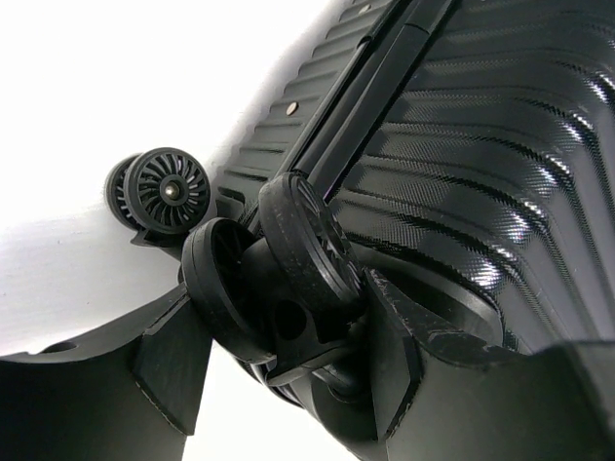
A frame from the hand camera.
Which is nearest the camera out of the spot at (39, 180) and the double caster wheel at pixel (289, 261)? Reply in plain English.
Closer: the double caster wheel at pixel (289, 261)
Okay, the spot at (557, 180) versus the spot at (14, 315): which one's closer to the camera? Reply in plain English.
I'd say the spot at (557, 180).
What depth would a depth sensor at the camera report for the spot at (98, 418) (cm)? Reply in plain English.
6.1 centimeters from the camera.
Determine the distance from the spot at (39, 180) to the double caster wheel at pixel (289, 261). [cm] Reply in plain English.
It comes to 19.1 centimeters.
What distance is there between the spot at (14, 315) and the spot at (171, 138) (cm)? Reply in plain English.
Somewhere around 14.8 centimeters.
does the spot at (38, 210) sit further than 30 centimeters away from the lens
no
